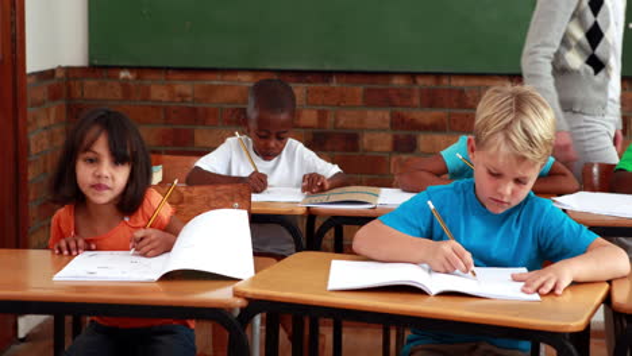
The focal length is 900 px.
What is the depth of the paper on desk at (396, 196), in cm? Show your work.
Opposite edges: (378, 192), (415, 194)
Physical span: about 12.4 cm
Apparent span = sqrt((415 - 378)^2 + (194 - 192)^2) = 37 px
Distance = focal length * physical span / apparent span = 900 * 12.4 / 37 = 301.6 cm
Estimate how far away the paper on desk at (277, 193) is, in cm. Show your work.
Opposite edges: (251, 195), (305, 195)
Physical span: about 18.4 cm
Apparent span = 305 - 251 = 54 px
Distance = focal length * physical span / apparent span = 900 * 18.4 / 54 = 306.7 cm
